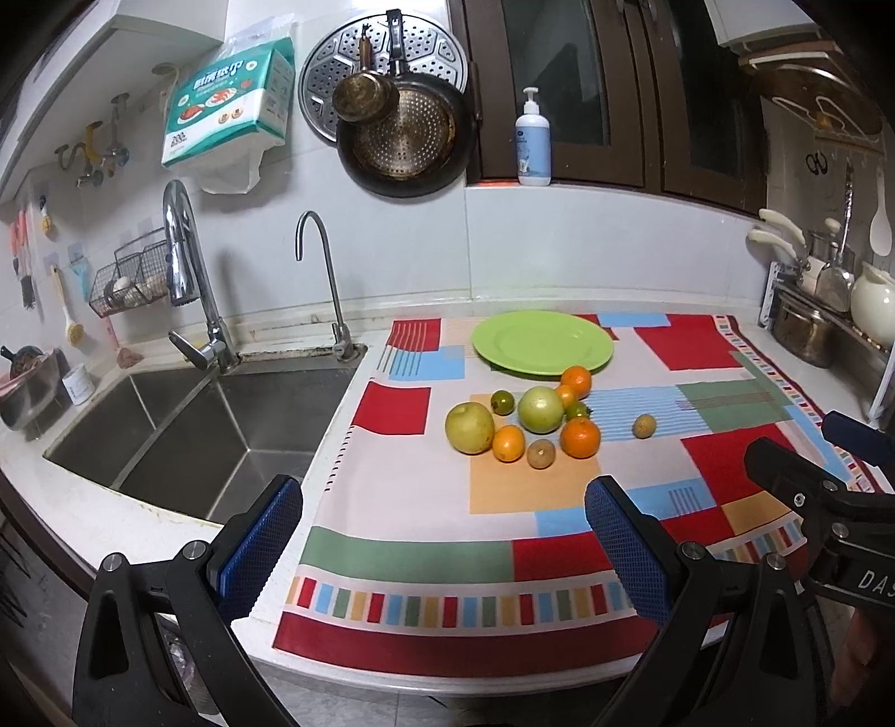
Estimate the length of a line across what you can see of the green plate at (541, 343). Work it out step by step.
Actual span ≈ 22.2 cm
Opposite edges: (470, 335), (613, 352)
Apparent span = √((613 - 470)² + (352 - 335)²) = 144 px
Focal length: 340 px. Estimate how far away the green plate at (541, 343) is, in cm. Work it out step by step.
Distance = focal length · actual span / apparent span = 340 · 22.2 / 144 = 52.4 cm
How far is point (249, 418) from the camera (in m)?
0.631
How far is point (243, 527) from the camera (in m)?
0.075
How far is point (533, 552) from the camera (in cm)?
23.9
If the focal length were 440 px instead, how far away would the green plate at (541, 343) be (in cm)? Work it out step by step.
Distance = focal length · actual span / apparent span = 440 · 22.2 / 144 = 67.8 cm
